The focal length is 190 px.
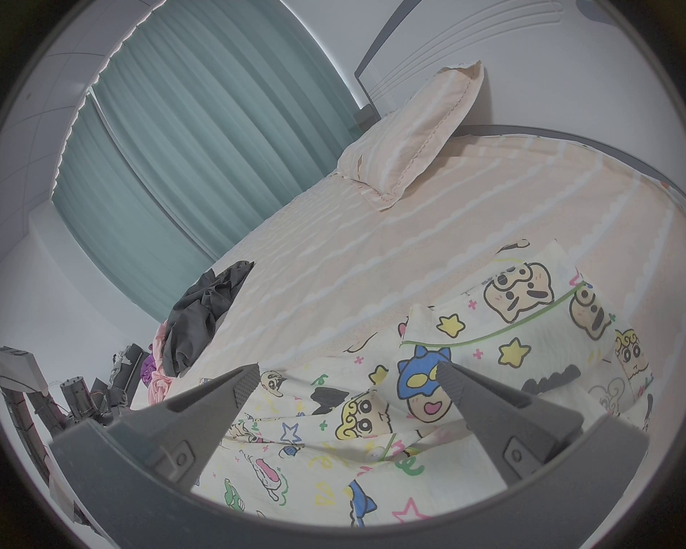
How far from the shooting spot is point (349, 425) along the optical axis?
4.33 inches

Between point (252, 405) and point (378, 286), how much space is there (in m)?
0.21

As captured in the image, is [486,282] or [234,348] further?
[234,348]

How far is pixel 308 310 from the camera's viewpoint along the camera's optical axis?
0.879ft

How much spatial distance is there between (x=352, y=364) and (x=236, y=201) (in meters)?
1.62

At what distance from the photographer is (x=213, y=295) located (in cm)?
45.6

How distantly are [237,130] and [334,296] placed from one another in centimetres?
153.7

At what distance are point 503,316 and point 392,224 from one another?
0.23m

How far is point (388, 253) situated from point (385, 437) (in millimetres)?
217

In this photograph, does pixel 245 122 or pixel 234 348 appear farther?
pixel 245 122

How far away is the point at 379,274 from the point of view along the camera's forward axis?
0.24m

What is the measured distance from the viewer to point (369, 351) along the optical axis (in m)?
0.16

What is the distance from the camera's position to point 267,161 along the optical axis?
4.027 feet

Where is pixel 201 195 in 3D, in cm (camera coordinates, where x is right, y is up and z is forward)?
(-116.1, 64.9, 122.9)

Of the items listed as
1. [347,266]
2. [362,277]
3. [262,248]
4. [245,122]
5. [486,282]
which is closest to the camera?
[486,282]

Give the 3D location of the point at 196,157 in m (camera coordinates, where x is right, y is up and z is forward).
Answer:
(-1.136, 0.902, 1.063)

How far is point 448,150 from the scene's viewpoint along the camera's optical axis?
38.8 cm

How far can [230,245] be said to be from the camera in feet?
4.99

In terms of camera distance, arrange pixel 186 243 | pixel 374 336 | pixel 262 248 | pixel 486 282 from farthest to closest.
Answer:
1. pixel 186 243
2. pixel 262 248
3. pixel 374 336
4. pixel 486 282

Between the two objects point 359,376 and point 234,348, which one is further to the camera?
point 234,348

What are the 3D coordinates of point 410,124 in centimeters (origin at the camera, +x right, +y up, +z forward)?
(15.0, 33.2, 33.1)

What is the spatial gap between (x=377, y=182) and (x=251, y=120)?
1.32 metres

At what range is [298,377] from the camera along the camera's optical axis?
0.18 m
